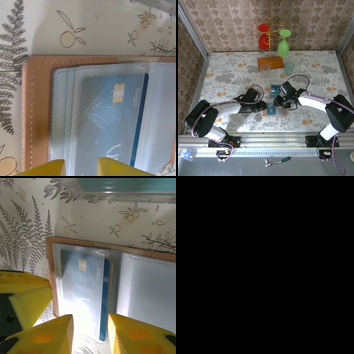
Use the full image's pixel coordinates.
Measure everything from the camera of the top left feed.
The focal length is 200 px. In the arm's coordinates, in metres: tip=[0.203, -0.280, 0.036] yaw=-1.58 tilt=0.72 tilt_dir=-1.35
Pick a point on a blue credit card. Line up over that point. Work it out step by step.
Blue credit card: at (113, 114)
Where the gripper would land: (64, 155)
Error right in the image: about 0.034 m
Error up in the image: about 0.013 m
Image right, in the arm's axes = (cos(yaw), sin(yaw)) = (cos(-1.58), sin(-1.58)) = (-0.009, -1.000)
Image up, in the arm's axes = (-sin(yaw), cos(yaw)) = (1.000, -0.009)
Move = error right * image right + error up * image up = 0.034 * (-0.009, -1.000) + 0.013 * (1.000, -0.009) = (0.013, -0.034) m
Goal = tip + move = (0.203, -0.280) + (0.013, -0.034) = (0.216, -0.314) m
Distance to move = sqrt(0.013^2 + (-0.034)^2) = 0.036 m
Lined up already (within 0.02 m)? 0.036 >= 0.02, so no
